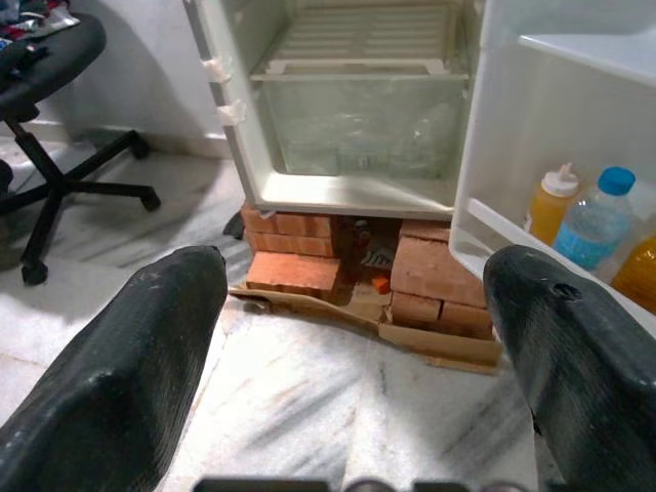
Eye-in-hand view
> Relative to the camera, is the blue cap at (616, 181) nearer than the surface at (344, 474)?
Yes.
> what depth is the surface at (555, 207) at
I need it in mm.
Approximately 474 mm.
> Estimate the true distance between the surface at (360, 438) and the blue cap at (616, 181). I need it in mm.
Approximately 597 mm.
